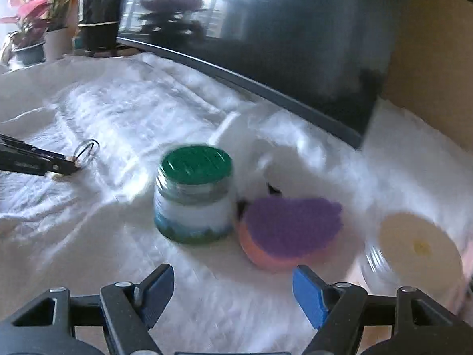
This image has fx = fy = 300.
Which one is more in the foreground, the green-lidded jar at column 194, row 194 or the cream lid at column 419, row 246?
the cream lid
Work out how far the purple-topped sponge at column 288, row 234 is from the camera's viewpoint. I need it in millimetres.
278 mm
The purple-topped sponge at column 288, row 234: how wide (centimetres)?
9.8 cm
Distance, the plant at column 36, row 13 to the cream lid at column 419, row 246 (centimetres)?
98.0 cm
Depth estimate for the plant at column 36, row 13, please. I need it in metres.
0.586 m
